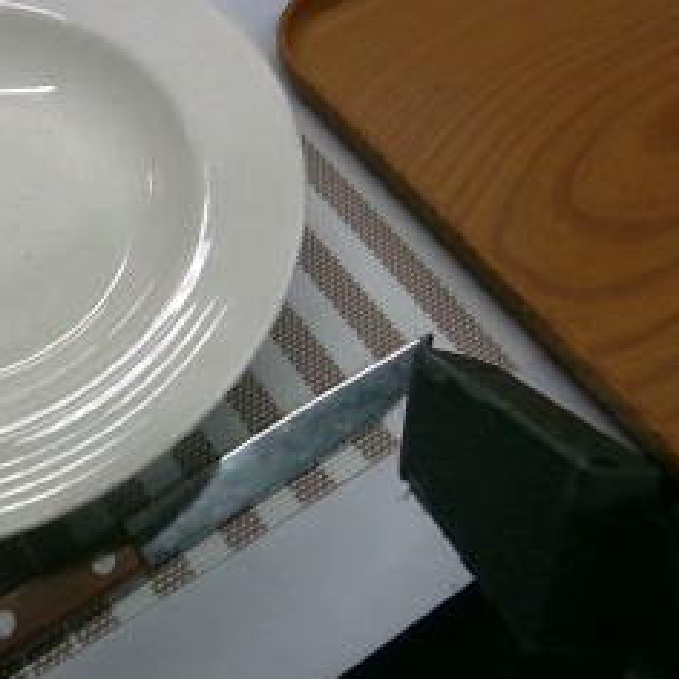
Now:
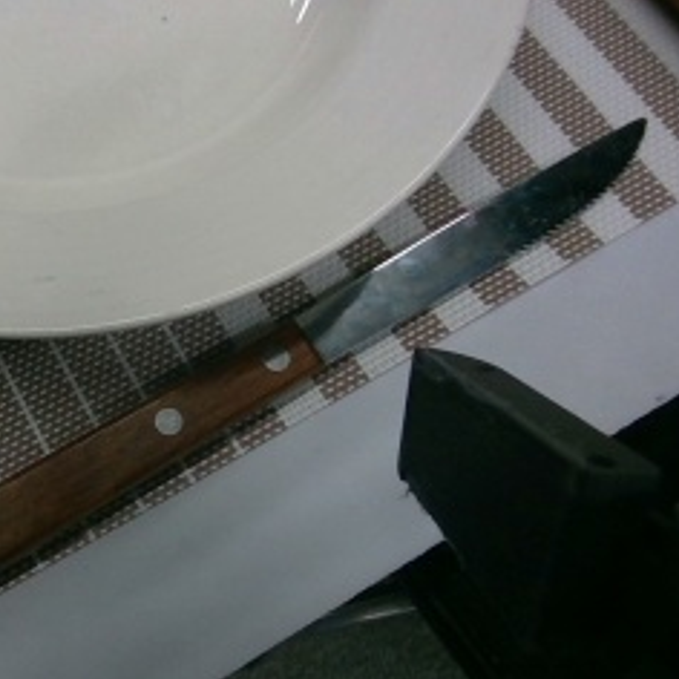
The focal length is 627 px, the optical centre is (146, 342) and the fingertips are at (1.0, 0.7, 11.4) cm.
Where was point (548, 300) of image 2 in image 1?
[355, 496]
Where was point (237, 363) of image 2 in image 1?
[70, 567]
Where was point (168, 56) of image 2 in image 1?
[30, 286]
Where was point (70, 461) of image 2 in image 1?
out of view
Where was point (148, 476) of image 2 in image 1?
out of view
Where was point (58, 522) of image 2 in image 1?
out of view
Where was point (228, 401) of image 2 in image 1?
[59, 603]
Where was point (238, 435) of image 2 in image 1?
[76, 631]
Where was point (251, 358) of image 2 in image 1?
[82, 561]
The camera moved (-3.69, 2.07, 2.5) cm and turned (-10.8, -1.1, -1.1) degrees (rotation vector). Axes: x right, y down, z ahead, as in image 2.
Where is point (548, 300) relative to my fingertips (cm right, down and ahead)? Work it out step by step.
In image 1: (355, 496)
Lens distortion: small
Corrected for the turn = (355, 496) rotated by (10.8, 1.1, 1.1) degrees = (361, 379)
Parallax in x = 361 - 548 = -187 px
Pixels from centre = 361 - 146 = 215 px
Depth = (focal length * move right - pixels from centre * move ahead) / parallax = (627 * (-3.69) - 215 * 2.5) / (-187) = (-2313.63 - 537.5) / (-187) = -2851.13 / (-187) = 15.2 cm
Right of the camera = (x - centre x) * depth / focal length = (548 - 146) * 15.2 / 627 = 9.7 cm
Down from the camera = (y - centre y) * depth / focal length = (300 - 342) * 15.2 / 627 = -1.0 cm
From the fingertips = (right, down, depth) - fingertips = (9.7, -1.0, 15.2) - (1.0, 0.7, 11.4) = (8.7, -1.7, 3.8) cm
Between the fingers? no
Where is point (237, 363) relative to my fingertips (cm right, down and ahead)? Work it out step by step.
In image 1: (70, 567)
Lens distortion: small
Corrected for the turn = (70, 567) rotated by (10.8, 1.1, 1.1) degrees = (83, 439)
Parallax in x = 83 - 237 = -154 px
Pixels from centre = 83 - 146 = -63 px
Depth = (focal length * move right - pixels from centre * move ahead) / parallax = (627 * (-3.69) - (-63) * 2.5) / (-154) = (-2313.63 - (-157.5)) / (-154) = -2156.13 / (-154) = 14.0 cm
Right of the camera = (x - centre x) * depth / focal length = (237 - 146) * 14.0 / 627 = 2.0 cm
Down from the camera = (y - centre y) * depth / focal length = (363 - 342) * 14.0 / 627 = 0.5 cm
From the fingertips = (right, down, depth) - fingertips = (2.0, 0.5, 14.0) - (1.0, 0.7, 11.4) = (1.0, -0.2, 2.6) cm
Between the fingers? no
